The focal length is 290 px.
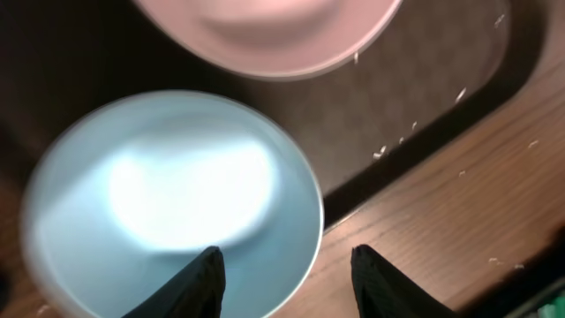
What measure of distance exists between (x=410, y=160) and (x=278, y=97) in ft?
0.31

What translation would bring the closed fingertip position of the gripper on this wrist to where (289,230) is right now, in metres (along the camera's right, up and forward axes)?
(0.003, -0.002, 0.052)

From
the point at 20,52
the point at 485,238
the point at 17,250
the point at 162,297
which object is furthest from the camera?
the point at 485,238

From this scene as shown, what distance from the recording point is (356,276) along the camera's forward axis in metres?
0.09

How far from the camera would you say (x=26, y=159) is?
14.6 centimetres

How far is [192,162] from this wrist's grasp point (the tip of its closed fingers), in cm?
7.3

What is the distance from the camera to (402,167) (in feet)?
0.61

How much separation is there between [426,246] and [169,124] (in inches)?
7.51

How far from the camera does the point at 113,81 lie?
0.476 ft

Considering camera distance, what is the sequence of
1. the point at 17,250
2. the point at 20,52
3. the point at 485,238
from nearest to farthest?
the point at 20,52 < the point at 17,250 < the point at 485,238

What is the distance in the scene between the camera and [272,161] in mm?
148

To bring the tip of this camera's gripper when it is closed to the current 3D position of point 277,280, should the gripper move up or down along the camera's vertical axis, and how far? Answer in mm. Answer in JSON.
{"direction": "down", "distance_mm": 25}

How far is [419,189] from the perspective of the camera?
0.20 m

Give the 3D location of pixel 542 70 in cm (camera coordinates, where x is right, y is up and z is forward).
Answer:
(17.0, 5.9, 18.8)

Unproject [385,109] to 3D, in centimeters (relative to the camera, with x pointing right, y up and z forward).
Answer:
(6.2, 3.1, 17.6)

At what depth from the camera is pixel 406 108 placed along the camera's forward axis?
0.584 feet

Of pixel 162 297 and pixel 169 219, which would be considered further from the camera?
pixel 169 219

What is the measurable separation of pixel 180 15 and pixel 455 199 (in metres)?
0.21

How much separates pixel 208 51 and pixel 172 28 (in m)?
0.02

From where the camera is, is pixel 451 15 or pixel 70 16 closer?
pixel 70 16

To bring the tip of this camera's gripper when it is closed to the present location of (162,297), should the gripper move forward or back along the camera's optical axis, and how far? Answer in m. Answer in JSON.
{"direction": "back", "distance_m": 0.034}

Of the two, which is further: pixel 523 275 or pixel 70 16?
pixel 523 275

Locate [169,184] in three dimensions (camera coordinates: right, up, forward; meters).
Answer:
(-0.058, -0.012, 0.145)

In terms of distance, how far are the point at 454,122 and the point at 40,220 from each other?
22.7 cm

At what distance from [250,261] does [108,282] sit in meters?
0.07

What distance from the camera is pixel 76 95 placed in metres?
0.14

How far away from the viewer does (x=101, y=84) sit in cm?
14.4
